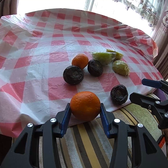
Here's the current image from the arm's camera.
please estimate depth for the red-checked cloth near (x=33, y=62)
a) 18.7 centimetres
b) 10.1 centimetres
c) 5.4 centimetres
a)
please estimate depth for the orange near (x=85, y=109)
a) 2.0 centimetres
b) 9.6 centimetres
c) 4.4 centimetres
b)
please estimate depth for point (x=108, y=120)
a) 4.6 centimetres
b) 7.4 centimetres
b)
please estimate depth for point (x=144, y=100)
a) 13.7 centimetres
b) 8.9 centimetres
b)
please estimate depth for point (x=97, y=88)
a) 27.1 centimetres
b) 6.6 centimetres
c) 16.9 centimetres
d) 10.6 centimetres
c)
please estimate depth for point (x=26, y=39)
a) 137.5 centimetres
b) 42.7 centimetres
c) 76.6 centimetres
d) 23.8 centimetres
d)
